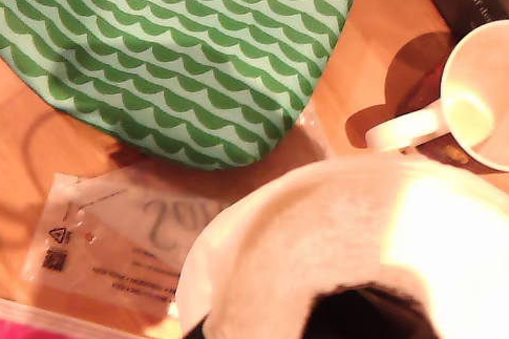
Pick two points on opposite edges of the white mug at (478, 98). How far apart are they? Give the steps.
Real size ≈ 7.2 cm
Endpoints: (469, 156), (492, 22)
Size in the image = √((492 - 469)² + (156 - 22)²) = 136 px
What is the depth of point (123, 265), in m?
0.30
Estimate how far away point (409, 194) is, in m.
0.10
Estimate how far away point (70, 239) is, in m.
0.30
